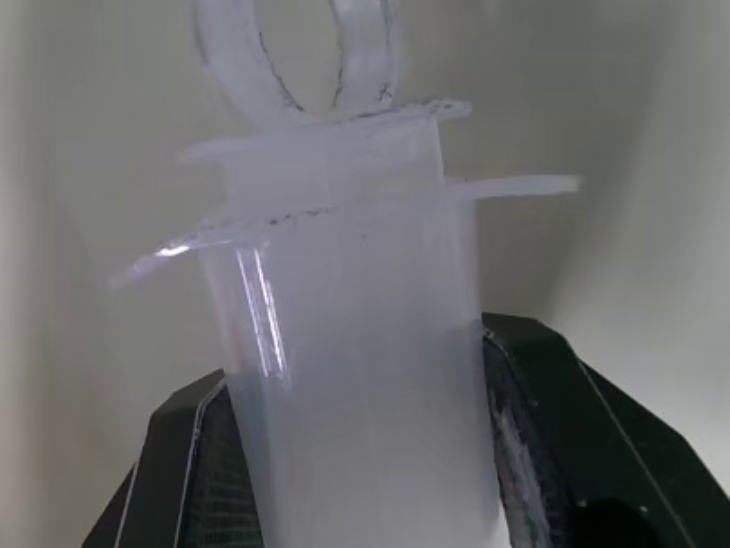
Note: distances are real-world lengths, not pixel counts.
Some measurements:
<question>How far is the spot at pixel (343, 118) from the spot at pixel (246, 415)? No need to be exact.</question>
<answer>~0.04 meters</answer>
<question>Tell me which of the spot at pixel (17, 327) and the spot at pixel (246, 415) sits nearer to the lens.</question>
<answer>the spot at pixel (246, 415)</answer>
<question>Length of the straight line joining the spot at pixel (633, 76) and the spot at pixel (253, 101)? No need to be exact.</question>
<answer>~0.05 meters</answer>
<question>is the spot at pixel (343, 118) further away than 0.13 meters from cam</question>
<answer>no</answer>
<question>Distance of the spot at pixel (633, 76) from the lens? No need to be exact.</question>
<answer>~0.10 meters</answer>
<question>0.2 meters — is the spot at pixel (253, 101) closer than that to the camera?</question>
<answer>yes</answer>
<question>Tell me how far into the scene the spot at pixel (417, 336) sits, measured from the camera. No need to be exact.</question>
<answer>~0.09 meters</answer>
